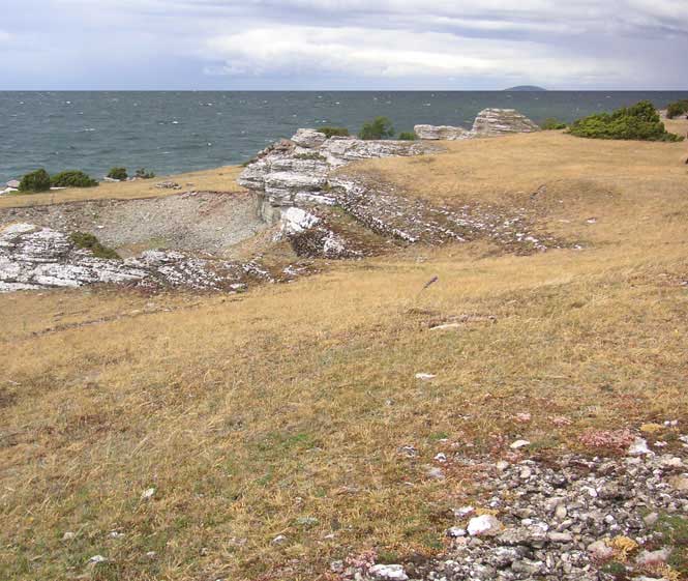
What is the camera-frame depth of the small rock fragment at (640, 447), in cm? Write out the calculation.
Edges: (627, 450), (650, 450)
Physical size across the line of sight ≈ 37.0 cm
Size in the image = 650 − 627 = 23 px
Focal length ≈ 580 px
Depth = focal length × physical size ÷ size in the image = 580 × 37.0 ÷ 23 = 933.0 cm
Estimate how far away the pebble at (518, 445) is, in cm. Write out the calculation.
Edges: (510, 447), (528, 440)
Physical size across the line of sight ≈ 32.7 cm
Size in the image = √((528 − 510)² + (447 − 440)²) = 19 px
Depth = focal length × physical size ÷ size in the image = 580 × 32.7 ÷ 19 = 998.2 cm
